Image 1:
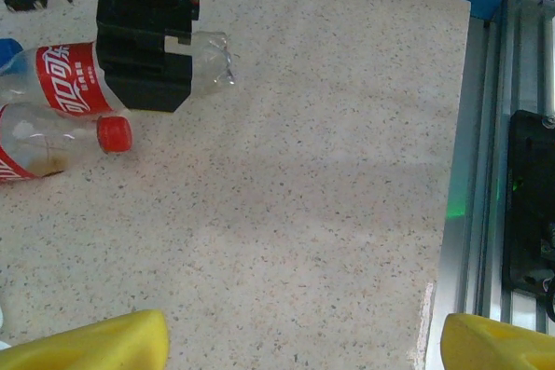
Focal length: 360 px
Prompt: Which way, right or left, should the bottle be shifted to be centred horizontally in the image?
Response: right

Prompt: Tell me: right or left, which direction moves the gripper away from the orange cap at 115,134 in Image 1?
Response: right

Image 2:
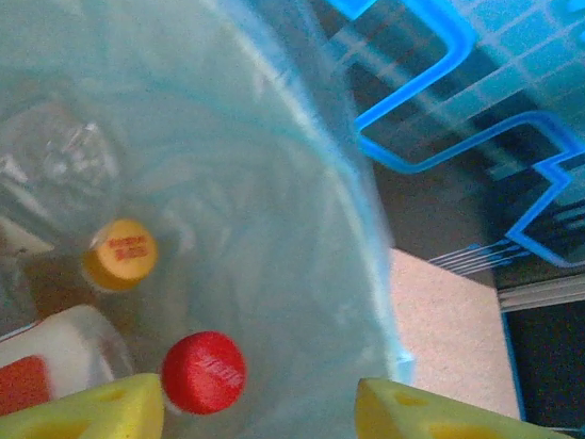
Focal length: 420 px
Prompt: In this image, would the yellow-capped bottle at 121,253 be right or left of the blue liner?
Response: left

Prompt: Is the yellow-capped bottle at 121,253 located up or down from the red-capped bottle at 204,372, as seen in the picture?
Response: up

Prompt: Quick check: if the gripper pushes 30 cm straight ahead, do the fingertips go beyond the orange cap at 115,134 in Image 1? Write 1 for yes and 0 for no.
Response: 1

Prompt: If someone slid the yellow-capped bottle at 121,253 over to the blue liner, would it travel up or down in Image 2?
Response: up

